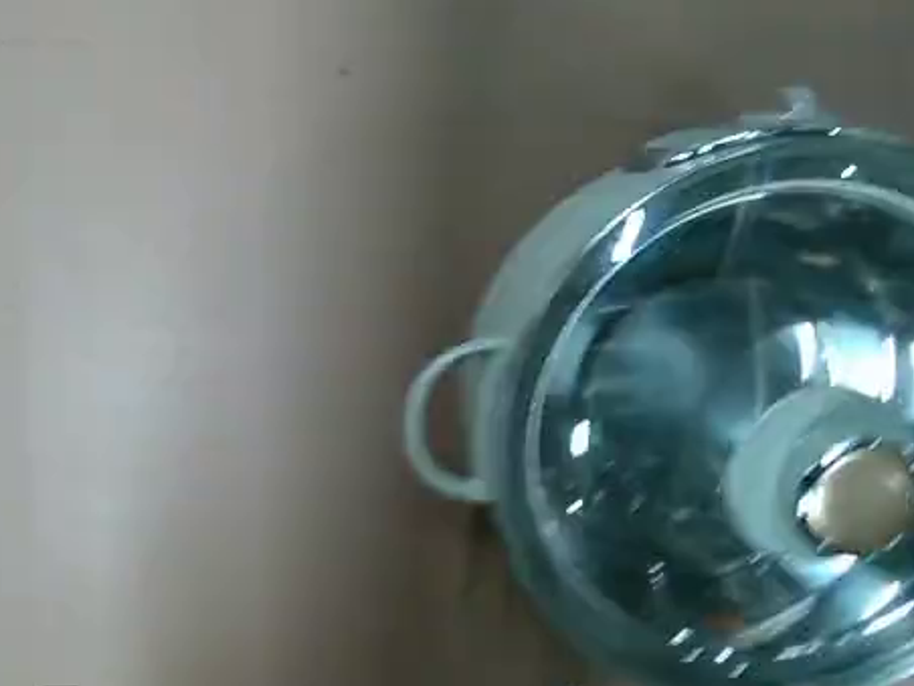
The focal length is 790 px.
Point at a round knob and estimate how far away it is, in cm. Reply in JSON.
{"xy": [860, 498], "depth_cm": 25.4}
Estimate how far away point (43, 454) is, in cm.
46.5
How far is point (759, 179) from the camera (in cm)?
30.0
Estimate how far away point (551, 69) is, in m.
0.403
